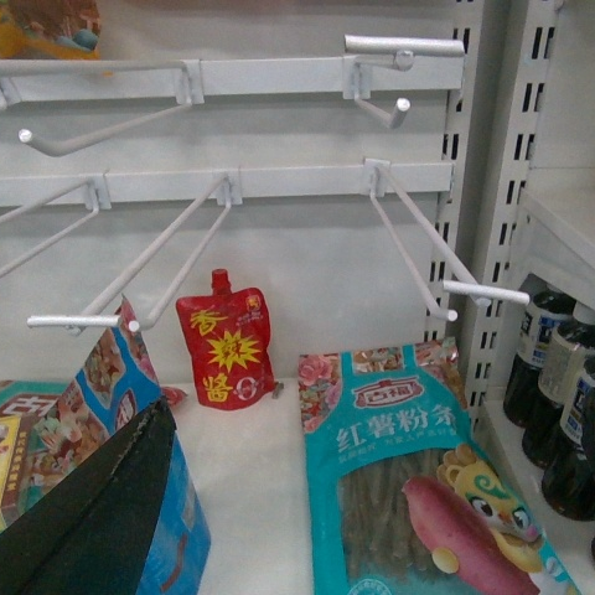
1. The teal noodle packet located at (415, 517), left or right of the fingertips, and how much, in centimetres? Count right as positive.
6.4
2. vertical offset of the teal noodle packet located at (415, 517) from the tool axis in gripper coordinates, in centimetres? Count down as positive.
28.6
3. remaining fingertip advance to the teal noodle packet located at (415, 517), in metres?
0.190
